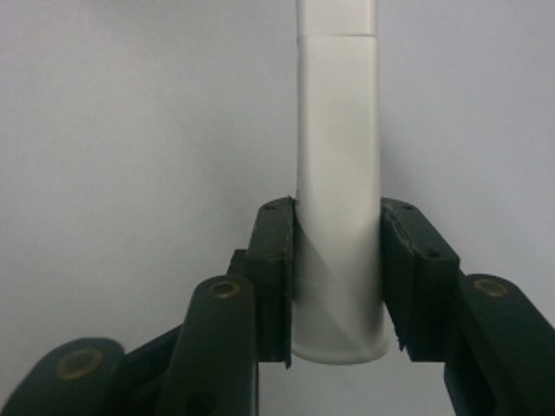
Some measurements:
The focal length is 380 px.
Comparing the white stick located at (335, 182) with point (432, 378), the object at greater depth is point (432, 378).
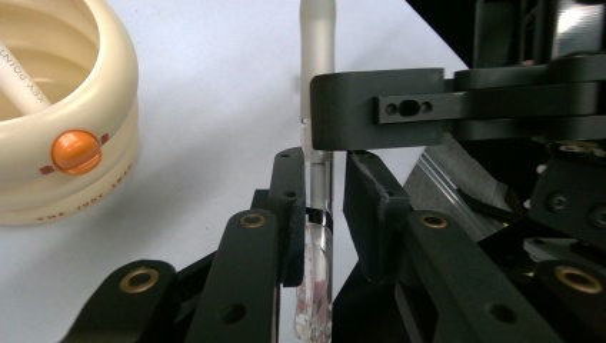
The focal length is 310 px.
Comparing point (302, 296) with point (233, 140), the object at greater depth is point (233, 140).
